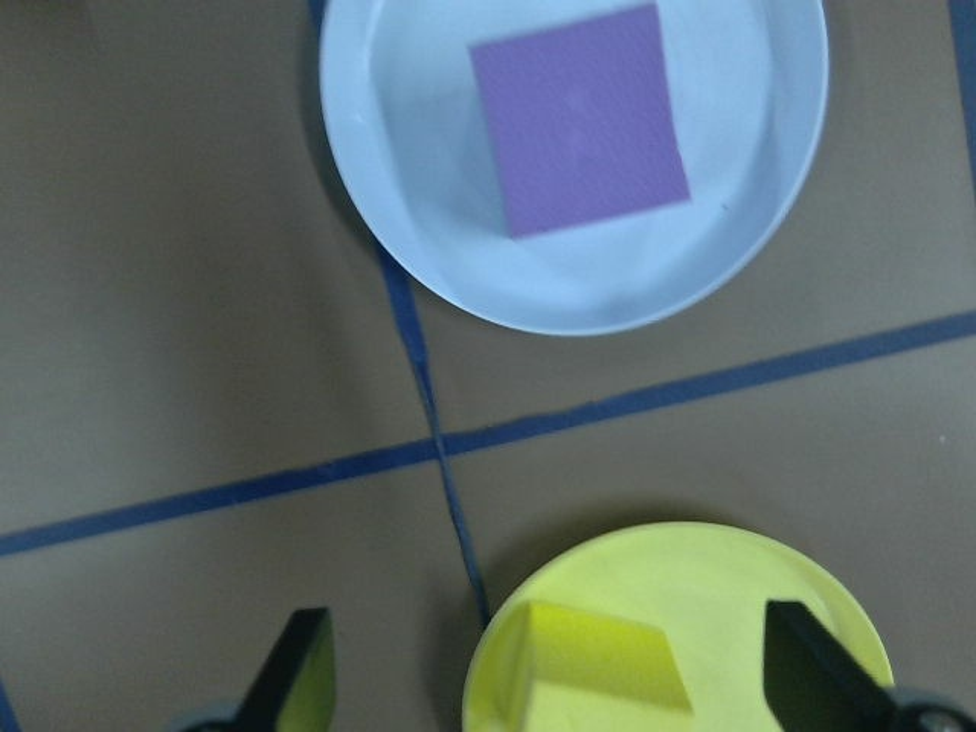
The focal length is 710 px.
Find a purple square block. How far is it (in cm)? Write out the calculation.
Location: (581, 116)
Edge pixels: (489, 141), (668, 102)
Span in the image = √((668 - 489)² + (141 - 102)²) = 183 px
Physical span ≈ 5.7 cm
Distance = focal length × physical span / span in the image = 710 × 5.7 / 183 = 22.1 cm
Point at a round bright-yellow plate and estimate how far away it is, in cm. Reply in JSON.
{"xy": [732, 587], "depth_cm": 31.1}
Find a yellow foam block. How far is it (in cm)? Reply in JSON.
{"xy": [593, 656], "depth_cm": 28.0}
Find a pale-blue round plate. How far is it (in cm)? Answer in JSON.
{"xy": [398, 185], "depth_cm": 28.5}
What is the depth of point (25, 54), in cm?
28.8
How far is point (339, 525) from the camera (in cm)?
31.7
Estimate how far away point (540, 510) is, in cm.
31.2
